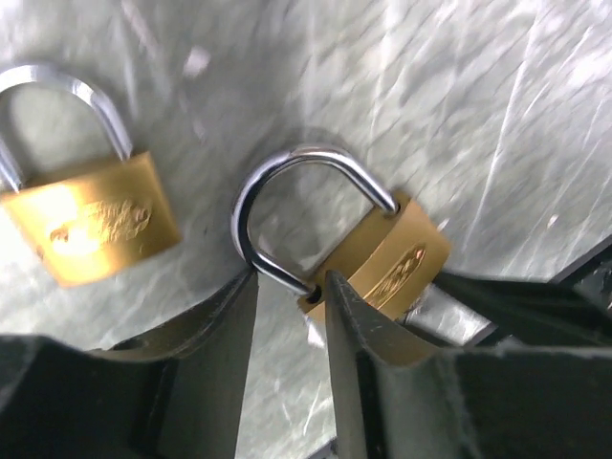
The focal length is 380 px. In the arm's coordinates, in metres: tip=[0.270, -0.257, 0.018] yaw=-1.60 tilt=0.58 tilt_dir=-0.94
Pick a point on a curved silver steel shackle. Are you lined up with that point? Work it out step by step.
Curved silver steel shackle: pixel (45, 74)
Spot straight below the gripper: (284, 269)
Gap right in the image ≈ -0.061 m
Gap up in the image ≈ 0.078 m
Image right, in the arm's axes = (cos(yaw), sin(yaw)) = (cos(-1.60), sin(-1.60)) = (-0.029, -1.000)
Image up, in the arm's axes = (-sin(yaw), cos(yaw)) = (1.000, -0.029)
Move = gap right × image right + gap up × image up = -0.061 × (-0.029, -1.000) + 0.078 × (1.000, -0.029) = (0.080, 0.059) m
New position = tip + move = (0.270, -0.257) + (0.080, 0.059) = (0.350, -0.198) m
Distance to move = √(0.080² + 0.059²) = 0.099 m
Lined up (within 0.02 m)? 0.099 ≥ 0.02, so no
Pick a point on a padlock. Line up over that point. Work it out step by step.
Padlock: pixel (394, 252)
Spot straight below the gripper: (284, 269)
Gap right in the image ≈ 0.045 m
Gap up in the image ≈ 0.003 m
Image right, in the arm's axes = (cos(yaw), sin(yaw)) = (cos(-1.60), sin(-1.60)) = (-0.029, -1.000)
Image up, in the arm's axes = (-sin(yaw), cos(yaw)) = (1.000, -0.029)
Move = gap right × image right + gap up × image up = 0.045 × (-0.029, -1.000) + 0.003 × (1.000, -0.029) = (0.002, -0.045) m
New position = tip + move = (0.270, -0.257) + (0.002, -0.045) = (0.272, -0.302) m
Distance to move = √(0.002² + (-0.045)²) = 0.045 m
Already lined up (within 0.02 m)? 0.045 ≥ 0.02, so no
